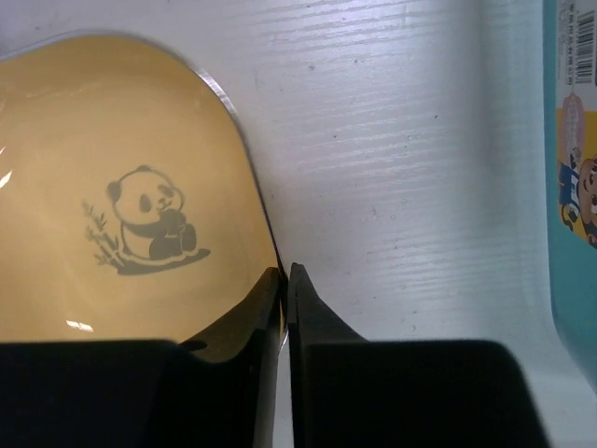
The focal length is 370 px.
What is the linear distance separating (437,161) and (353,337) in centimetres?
10.4

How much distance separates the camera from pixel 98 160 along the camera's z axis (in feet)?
0.511

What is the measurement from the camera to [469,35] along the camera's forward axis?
141 mm

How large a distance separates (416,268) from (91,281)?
0.152 meters

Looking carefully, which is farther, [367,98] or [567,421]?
[567,421]

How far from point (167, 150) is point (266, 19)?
0.217ft

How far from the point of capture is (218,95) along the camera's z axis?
153 mm

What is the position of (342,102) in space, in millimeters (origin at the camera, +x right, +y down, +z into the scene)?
(17, -51, 151)

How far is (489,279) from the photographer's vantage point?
6.62 inches

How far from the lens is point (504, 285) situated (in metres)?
0.168

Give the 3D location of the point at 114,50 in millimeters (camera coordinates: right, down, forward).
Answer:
(-76, -71, 148)

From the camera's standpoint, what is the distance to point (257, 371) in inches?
2.54

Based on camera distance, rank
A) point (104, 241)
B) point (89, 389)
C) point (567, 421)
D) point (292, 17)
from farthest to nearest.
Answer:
point (567, 421) → point (104, 241) → point (292, 17) → point (89, 389)

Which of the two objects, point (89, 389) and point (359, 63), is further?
point (359, 63)

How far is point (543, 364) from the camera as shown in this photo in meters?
0.179

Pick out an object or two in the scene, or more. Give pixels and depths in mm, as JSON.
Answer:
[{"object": "panda-print plate", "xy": [122, 234], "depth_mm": 164}]

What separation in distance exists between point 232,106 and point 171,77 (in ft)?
0.089

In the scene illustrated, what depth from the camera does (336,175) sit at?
160mm
